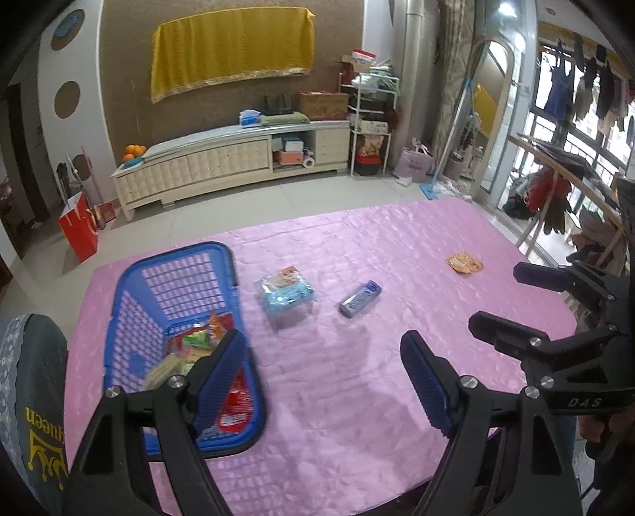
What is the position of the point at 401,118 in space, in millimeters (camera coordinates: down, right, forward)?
(-1147, 622, 1575)

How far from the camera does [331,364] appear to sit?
32.8 cm

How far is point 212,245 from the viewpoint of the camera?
1.016ft

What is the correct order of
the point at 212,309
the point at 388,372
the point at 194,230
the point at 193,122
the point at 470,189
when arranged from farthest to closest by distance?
the point at 470,189 > the point at 193,122 > the point at 194,230 > the point at 212,309 > the point at 388,372

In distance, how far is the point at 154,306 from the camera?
0.318 m

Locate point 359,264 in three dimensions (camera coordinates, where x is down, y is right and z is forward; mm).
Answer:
(-4, 76, 476)

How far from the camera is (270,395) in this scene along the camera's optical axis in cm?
28.9

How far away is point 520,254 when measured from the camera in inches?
20.85

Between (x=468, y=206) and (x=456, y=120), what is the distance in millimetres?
1353

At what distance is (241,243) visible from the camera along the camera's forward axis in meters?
0.509

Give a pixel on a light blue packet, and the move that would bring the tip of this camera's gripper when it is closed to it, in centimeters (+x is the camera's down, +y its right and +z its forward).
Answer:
(286, 294), offset (0.9, -5.4, 24.4)

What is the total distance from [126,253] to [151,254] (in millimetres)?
978

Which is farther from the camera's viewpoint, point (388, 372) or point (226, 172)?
point (226, 172)

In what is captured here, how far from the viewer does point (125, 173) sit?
1112mm

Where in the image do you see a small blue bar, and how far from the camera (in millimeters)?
(360, 304), 385 millimeters

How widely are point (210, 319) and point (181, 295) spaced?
7.4 centimetres

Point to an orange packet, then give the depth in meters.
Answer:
[464, 263], 0.480 meters

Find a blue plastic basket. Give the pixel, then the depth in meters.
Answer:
(131, 286), 0.272 meters

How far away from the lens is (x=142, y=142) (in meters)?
1.298

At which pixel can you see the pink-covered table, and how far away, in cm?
(357, 397), 29.2 cm

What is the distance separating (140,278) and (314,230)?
0.377 m
